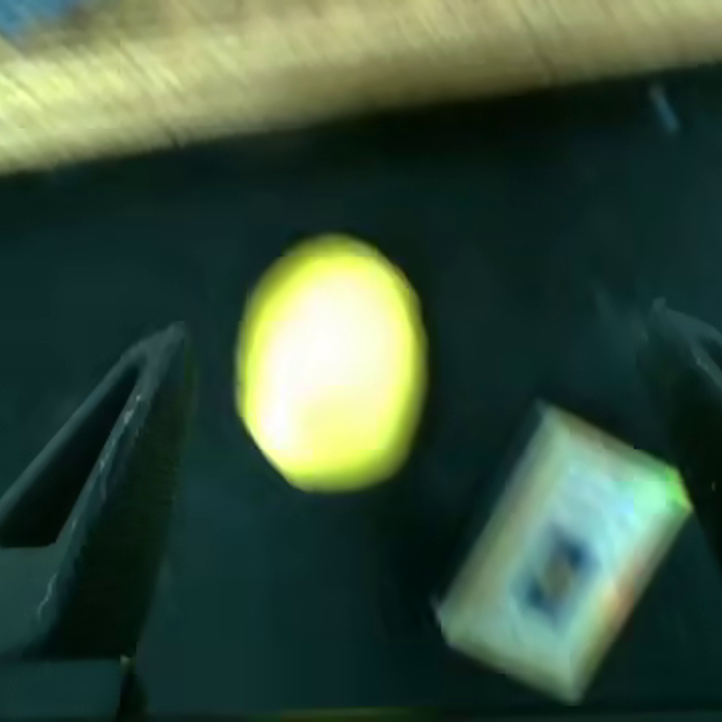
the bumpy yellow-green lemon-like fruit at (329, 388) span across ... 6.1 cm
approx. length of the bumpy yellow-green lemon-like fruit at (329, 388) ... 9.7 cm
